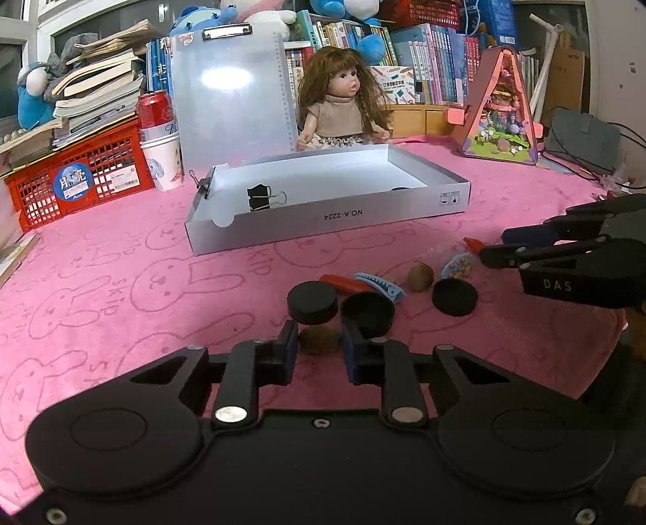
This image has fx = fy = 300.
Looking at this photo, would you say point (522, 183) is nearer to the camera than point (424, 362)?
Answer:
No
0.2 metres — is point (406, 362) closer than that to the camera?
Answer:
Yes
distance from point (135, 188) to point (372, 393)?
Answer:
About 0.578 metres
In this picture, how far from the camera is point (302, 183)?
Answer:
About 0.418 metres
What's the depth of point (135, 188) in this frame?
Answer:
About 0.510 metres
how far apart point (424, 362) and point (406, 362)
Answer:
About 0.012 metres
